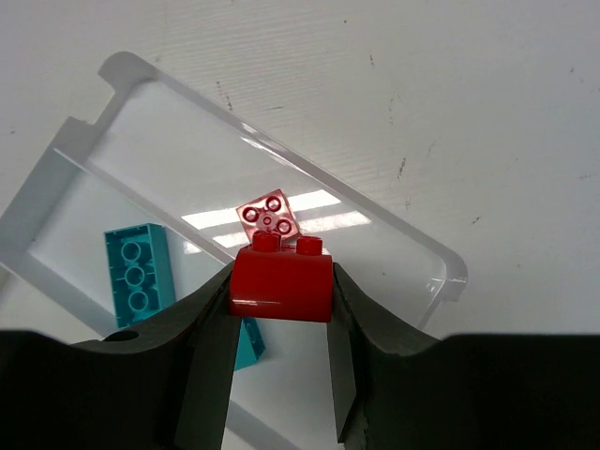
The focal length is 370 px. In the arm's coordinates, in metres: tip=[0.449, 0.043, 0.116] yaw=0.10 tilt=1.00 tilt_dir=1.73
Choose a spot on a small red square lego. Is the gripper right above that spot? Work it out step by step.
Small red square lego: pixel (267, 213)
Going straight down, the gripper lands at: (284, 271)
Gap right in the image ≈ -0.023 m
Gap up in the image ≈ 0.038 m
Image right, in the arm's axes = (cos(yaw), sin(yaw)) = (cos(0.10), sin(0.10)) = (0.995, 0.100)
Image up, in the arm's axes = (-sin(yaw), cos(yaw)) = (-0.100, 0.995)
Move = gap right · image right + gap up · image up = -0.023 · (0.995, 0.100) + 0.038 · (-0.100, 0.995) = (-0.027, 0.036) m
New position = tip + move = (0.449, 0.043) + (-0.027, 0.036) = (0.422, 0.079) m
Length of the move = √((-0.027)² + 0.036²) = 0.045 m
Lined up (within 0.02 m)? 0.045 ≥ 0.02, so no
